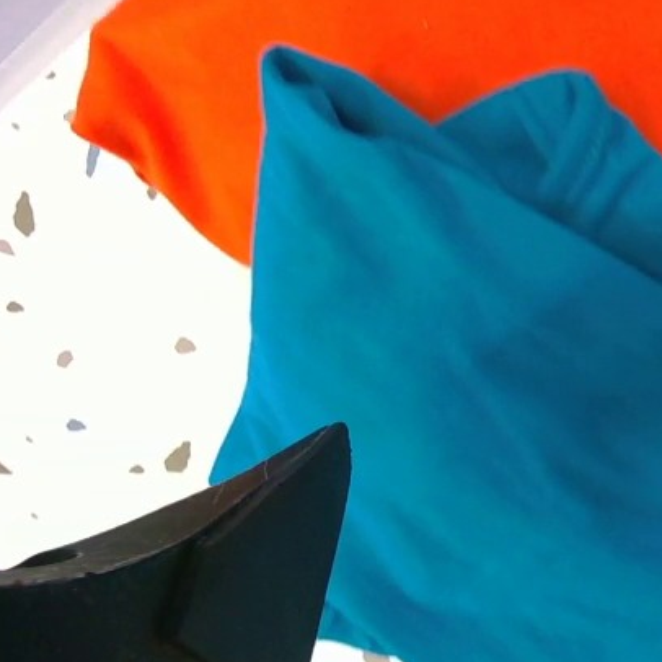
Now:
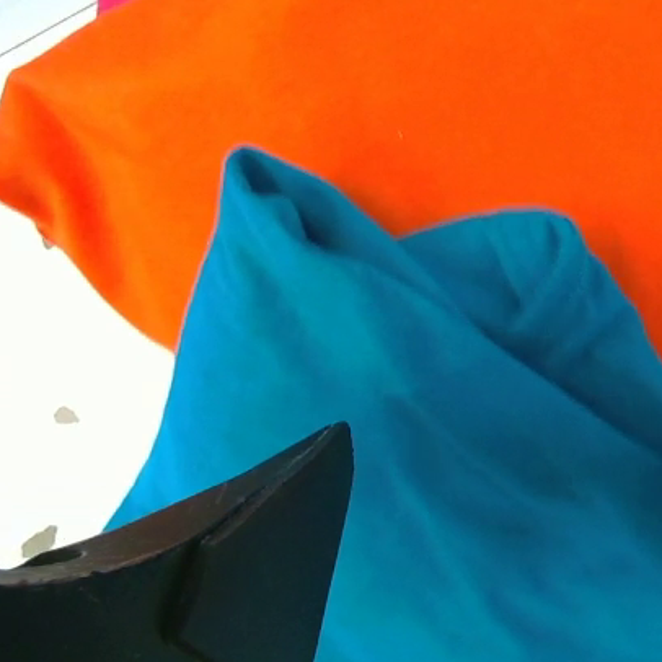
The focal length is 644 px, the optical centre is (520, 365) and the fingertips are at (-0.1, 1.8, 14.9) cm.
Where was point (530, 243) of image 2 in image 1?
[551, 104]
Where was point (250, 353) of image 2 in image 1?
[307, 242]
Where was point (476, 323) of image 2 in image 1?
[507, 189]
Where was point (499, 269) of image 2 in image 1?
[526, 136]
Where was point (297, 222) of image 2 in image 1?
[330, 109]
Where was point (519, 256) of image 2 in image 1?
[542, 120]
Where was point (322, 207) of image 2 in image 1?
[354, 96]
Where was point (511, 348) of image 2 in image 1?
[544, 210]
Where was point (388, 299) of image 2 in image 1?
[419, 171]
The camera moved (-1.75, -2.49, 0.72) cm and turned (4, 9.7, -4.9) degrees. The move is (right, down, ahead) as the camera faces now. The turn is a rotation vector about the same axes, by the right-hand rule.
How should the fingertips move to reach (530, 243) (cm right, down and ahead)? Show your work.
Same point in image 1: (551, 104)
Lens distortion: small
Without the rotation = (551, 104) rotated by (-4, -9.7, 4.9) degrees = (462, 153)
Parallax in y = 153 - 243 = -90 px
Pixels from centre = 153 - 365 = -212 px
Depth = (focal length * move down - pixels from centre * move ahead) / parallax = (644 * (-2.49) - (-212) * 0.72) / (-90) = (-1603.56 - (-152.64)) / (-90) = -1450.92 / (-90) = 16.1 cm
Right of the camera = (x - centre x) * depth / focal length = (530 - 520) * 16.1 / 644 = 0.2 cm
Down from the camera = (y - centre y) * depth / focal length = (243 - 365) * 16.1 / 644 = -3.1 cm
Offset = (right, down, depth) - fingertips = (0.2, -3.1, 16.1) - (-0.1, 1.8, 14.9) = (0.3, -4.9, 1.2) cm
Between the fingers? no
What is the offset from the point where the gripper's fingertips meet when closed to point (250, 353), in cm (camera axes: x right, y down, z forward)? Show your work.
Same point in image 1: (307, 242)
Lens distortion: small
Without the rotation = (307, 242) rotated by (-4, -9.7, 4.9) degrees = (192, 257)
Parallax in y = 257 - 353 = -96 px
Pixels from centre = 257 - 365 = -108 px
Depth = (focal length * move down - pixels from centre * move ahead) / parallax = (644 * (-2.49) - (-108) * 0.72) / (-96) = (-1603.56 - (-77.76)) / (-96) = -1525.8 / (-96) = 15.9 cm
Right of the camera = (x - centre x) * depth / focal length = (250 - 520) * 15.9 / 644 = -6.7 cm
Down from the camera = (y - centre y) * depth / focal length = (353 - 365) * 15.9 / 644 = -0.3 cm
Offset = (right, down, depth) - fingertips = (-6.7, -0.3, 15.9) - (-0.1, 1.8, 14.9) = (-6.6, -2.1, 1.0) cm
Between the fingers? no
